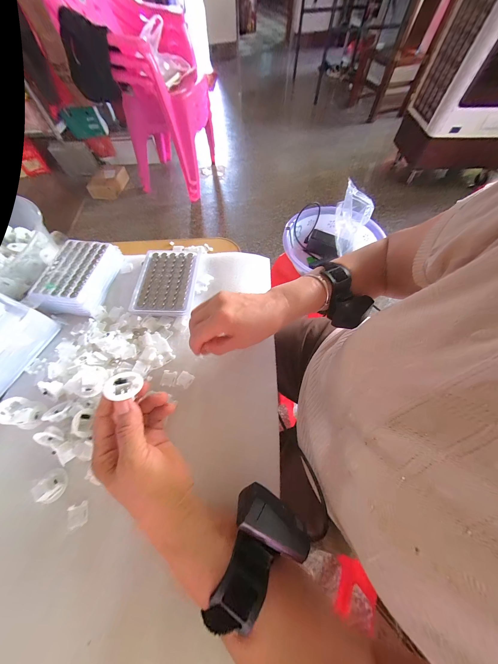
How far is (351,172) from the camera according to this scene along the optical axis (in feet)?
6.545

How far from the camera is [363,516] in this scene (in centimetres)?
17.9

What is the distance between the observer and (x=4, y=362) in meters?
0.297

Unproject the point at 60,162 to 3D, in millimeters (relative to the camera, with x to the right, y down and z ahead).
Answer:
(-1551, -1396, 1837)

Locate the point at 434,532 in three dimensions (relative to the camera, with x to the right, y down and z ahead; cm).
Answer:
(11.9, 12.8, 14.2)

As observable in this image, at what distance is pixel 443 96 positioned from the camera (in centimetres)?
131.7

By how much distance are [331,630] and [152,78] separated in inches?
76.30

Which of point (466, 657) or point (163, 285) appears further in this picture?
point (163, 285)

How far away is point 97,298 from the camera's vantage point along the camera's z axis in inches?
14.10

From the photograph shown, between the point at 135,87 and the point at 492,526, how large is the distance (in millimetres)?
2017

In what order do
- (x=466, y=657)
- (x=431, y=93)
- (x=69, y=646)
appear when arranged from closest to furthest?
(x=466, y=657) → (x=69, y=646) → (x=431, y=93)

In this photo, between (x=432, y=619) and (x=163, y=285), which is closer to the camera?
(x=432, y=619)

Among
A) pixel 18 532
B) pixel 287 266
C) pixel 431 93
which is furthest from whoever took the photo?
pixel 431 93

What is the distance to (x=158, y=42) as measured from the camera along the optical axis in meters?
1.366

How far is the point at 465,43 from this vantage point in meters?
1.167

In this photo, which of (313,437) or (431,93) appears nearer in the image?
(313,437)

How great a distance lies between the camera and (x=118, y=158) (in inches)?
79.62

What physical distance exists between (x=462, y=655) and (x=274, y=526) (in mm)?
123

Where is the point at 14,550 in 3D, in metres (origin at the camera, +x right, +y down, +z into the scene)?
(-0.273, 0.255, 0.260)

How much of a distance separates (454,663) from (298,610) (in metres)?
0.105

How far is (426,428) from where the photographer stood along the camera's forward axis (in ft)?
0.561

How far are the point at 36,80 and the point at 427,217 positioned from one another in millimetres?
2850

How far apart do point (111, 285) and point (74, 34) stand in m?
1.613
